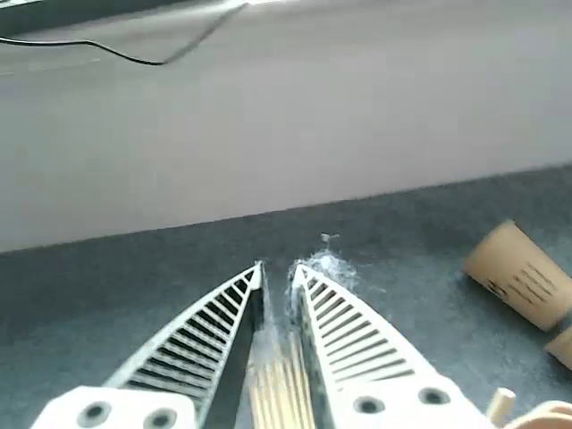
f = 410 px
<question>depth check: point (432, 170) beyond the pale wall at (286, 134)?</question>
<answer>Yes</answer>
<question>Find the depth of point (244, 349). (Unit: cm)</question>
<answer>11.2</answer>
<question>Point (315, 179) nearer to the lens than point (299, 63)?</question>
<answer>No</answer>
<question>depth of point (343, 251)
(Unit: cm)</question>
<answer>48.8</answer>
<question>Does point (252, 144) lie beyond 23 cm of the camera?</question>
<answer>Yes</answer>
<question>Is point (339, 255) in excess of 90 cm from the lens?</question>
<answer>No</answer>
